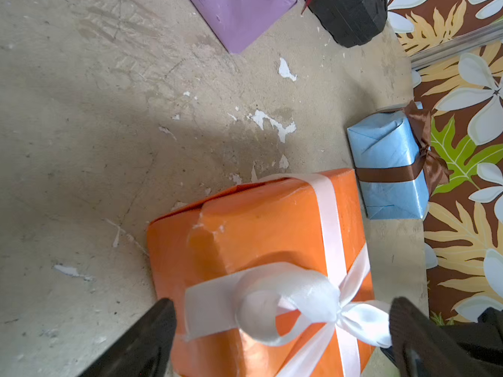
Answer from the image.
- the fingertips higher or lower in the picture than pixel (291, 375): Higher
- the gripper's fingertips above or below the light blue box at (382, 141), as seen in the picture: Below
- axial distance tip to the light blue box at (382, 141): 0.25 metres
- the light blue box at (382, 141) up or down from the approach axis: Down
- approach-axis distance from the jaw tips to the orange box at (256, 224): 0.03 metres
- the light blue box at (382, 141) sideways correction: Right by 0.13 metres
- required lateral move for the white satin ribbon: Left
